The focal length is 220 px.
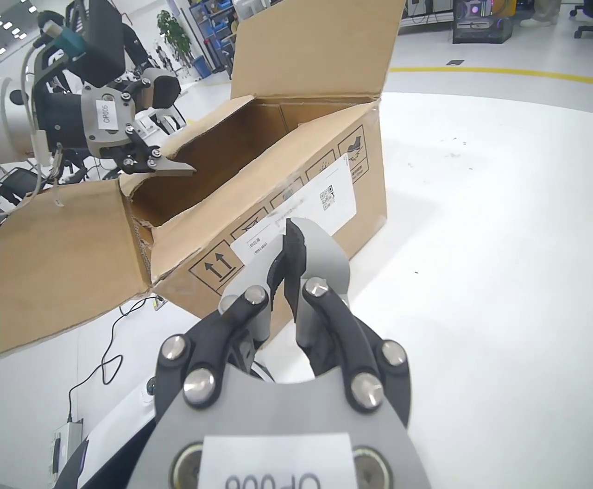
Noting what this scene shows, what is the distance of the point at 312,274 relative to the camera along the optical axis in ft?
0.307

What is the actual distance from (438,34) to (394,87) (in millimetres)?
1319

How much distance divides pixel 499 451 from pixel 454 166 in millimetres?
326

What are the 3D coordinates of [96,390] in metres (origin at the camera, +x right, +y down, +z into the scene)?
(-0.966, 0.780, 1.059)

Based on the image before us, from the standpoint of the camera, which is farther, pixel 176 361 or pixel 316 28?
pixel 316 28

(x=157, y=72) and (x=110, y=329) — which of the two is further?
(x=110, y=329)

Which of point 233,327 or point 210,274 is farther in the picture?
point 210,274

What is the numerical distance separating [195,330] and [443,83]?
2.375m

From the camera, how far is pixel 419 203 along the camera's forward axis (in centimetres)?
29.4

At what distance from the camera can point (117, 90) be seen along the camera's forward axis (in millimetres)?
236

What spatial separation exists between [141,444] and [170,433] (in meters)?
0.689

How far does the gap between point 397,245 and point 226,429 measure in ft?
0.876

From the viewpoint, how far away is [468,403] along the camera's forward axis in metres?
0.162

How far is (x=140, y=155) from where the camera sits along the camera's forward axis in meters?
0.248

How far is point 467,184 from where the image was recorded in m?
0.283

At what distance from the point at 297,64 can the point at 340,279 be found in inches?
11.20

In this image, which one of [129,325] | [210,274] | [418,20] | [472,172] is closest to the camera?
[210,274]

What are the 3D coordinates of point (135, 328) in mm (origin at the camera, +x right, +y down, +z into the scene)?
(-830, 503, 1195)

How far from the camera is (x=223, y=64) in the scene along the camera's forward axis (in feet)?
15.295

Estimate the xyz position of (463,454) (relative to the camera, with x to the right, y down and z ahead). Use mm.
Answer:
(132, 161, 144)

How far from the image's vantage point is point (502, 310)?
190 mm

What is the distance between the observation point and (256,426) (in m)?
0.051

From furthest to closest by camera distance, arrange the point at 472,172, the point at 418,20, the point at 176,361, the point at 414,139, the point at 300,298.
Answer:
the point at 418,20 > the point at 414,139 > the point at 472,172 > the point at 300,298 > the point at 176,361
